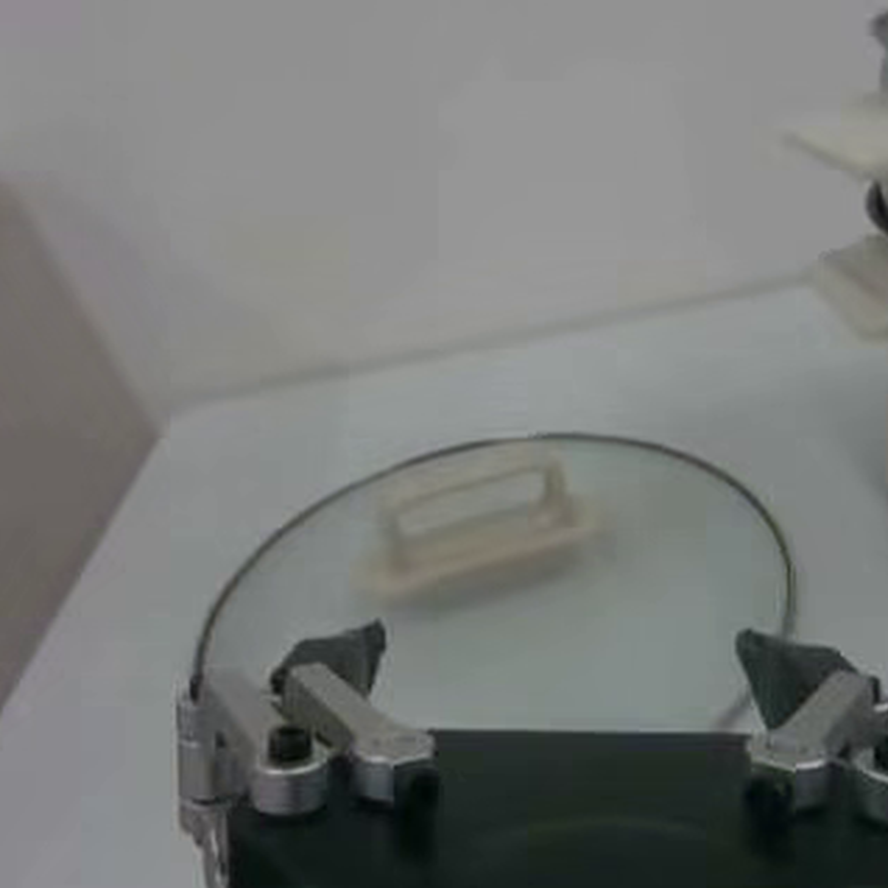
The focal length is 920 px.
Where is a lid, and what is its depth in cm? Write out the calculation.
Position in the image: (562, 559)
Opposite edges: (234, 576), (792, 584)
Apparent span = sqrt((792 - 234)**2 + (584 - 576)**2) = 558 px
Physical span ~ 28.3 cm
Distance = focal length * physical span / apparent span = 920 * 28.3 / 558 = 46.7 cm
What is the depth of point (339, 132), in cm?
63.0
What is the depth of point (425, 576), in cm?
41.6
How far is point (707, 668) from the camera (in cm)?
37.6
